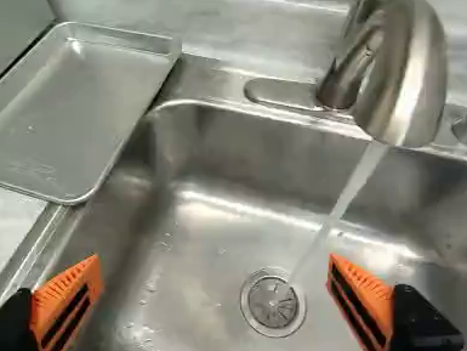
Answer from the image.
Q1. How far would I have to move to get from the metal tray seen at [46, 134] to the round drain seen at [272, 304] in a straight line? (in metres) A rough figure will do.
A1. 0.44 metres

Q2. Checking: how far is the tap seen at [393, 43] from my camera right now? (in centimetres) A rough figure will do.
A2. 18 centimetres

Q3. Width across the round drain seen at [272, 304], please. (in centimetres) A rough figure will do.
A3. 10 centimetres

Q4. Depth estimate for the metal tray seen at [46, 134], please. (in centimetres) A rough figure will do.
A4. 41 centimetres

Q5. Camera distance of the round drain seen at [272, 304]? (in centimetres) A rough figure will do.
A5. 50 centimetres

